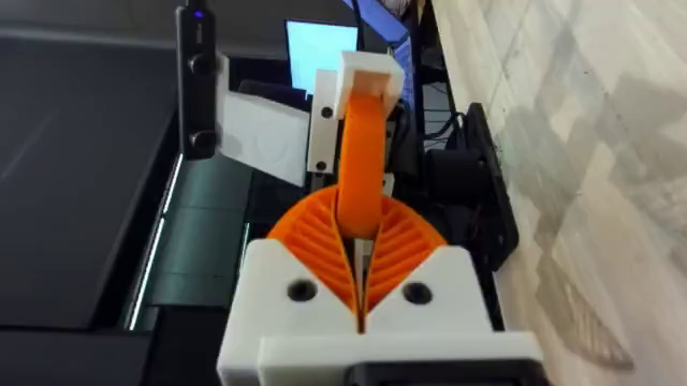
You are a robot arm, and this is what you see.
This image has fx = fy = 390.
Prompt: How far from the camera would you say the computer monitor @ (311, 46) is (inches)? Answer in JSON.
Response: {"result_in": 77.4}

